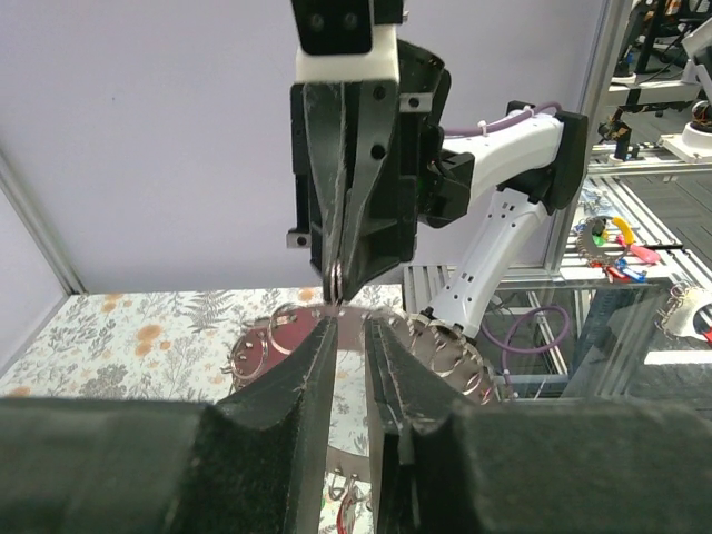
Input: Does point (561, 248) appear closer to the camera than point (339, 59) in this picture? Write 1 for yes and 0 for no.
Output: 0
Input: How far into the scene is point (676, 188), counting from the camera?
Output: 2.800 m
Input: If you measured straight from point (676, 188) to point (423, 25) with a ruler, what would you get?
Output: 2.949 m
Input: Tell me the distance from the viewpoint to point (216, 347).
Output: 0.764 m
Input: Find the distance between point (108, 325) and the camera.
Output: 0.832 m
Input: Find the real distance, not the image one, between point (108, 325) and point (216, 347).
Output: 0.245 m
